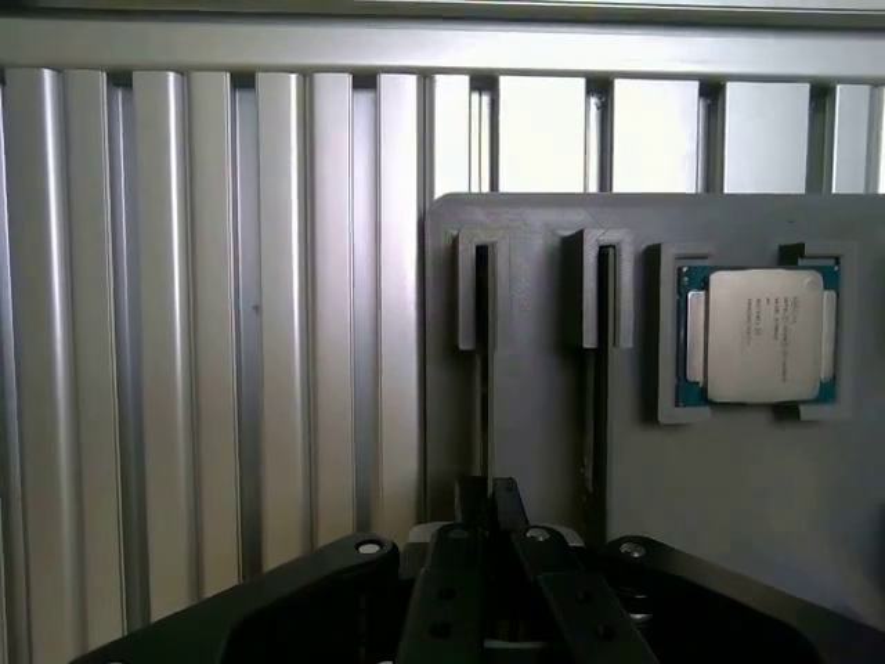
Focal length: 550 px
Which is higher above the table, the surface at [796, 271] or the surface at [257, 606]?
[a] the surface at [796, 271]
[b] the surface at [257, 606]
[b]
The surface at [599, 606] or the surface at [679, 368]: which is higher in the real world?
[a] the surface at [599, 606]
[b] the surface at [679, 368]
[a]
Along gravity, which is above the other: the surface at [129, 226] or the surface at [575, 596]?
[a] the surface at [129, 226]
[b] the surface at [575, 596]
[b]
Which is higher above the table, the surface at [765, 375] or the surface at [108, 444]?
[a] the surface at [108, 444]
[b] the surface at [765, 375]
[b]
